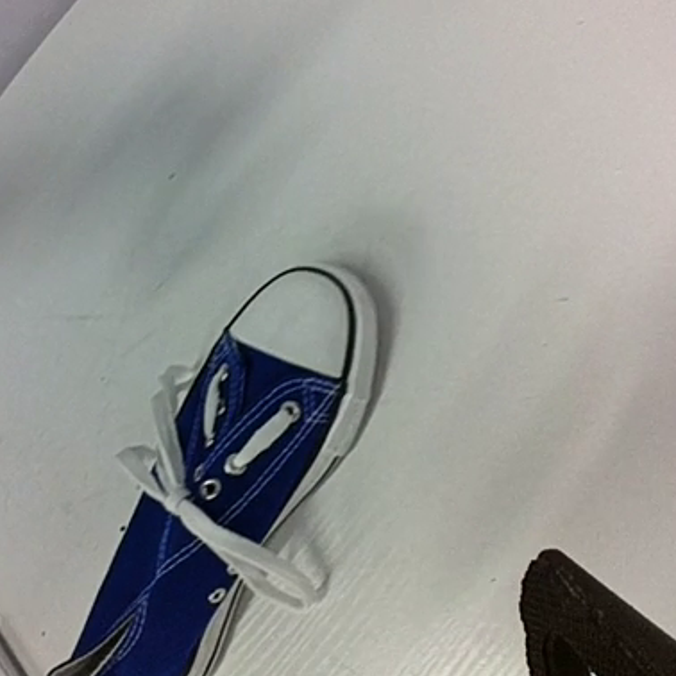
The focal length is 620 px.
In the left-right direction, the shoe is displaced from the claw by 0.005 metres to the right.
The along-axis distance from the fingertips to the shoe works out to 0.163 metres.
